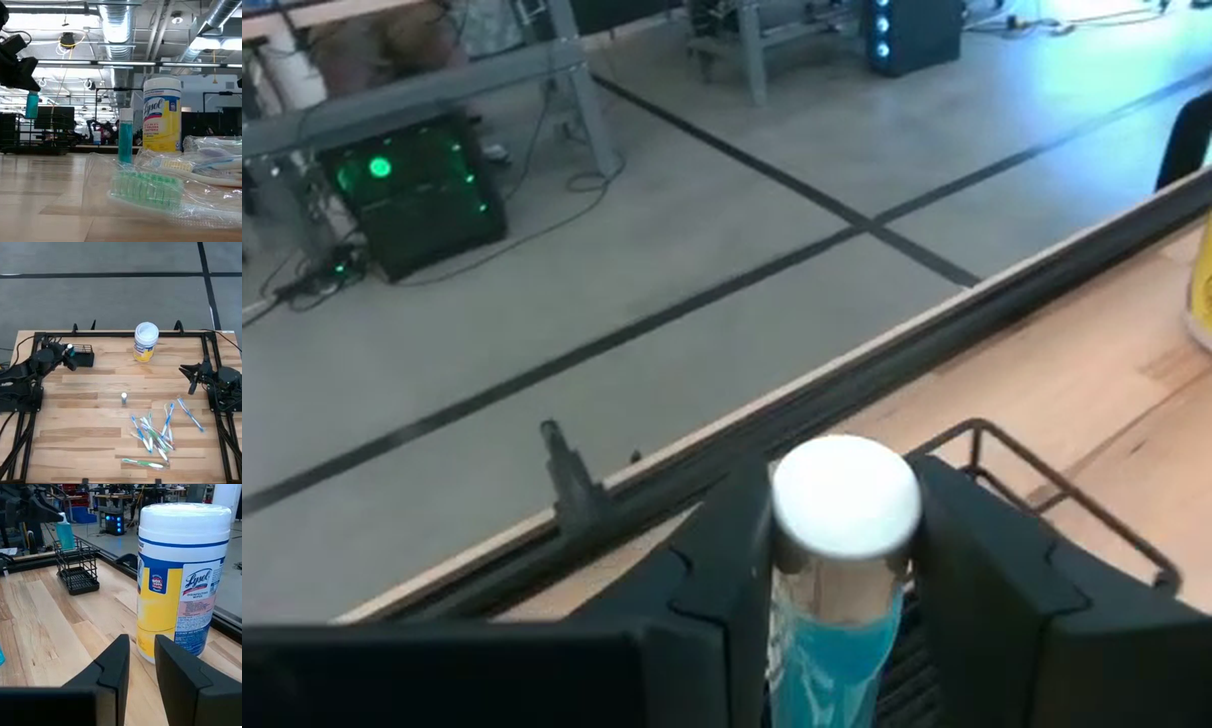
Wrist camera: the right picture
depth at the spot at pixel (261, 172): 99.4 in
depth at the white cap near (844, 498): 3.6 in
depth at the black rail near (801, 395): 14.0 in
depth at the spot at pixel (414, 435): 72.4 in
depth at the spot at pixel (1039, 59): 132.2 in
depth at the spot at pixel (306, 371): 86.7 in
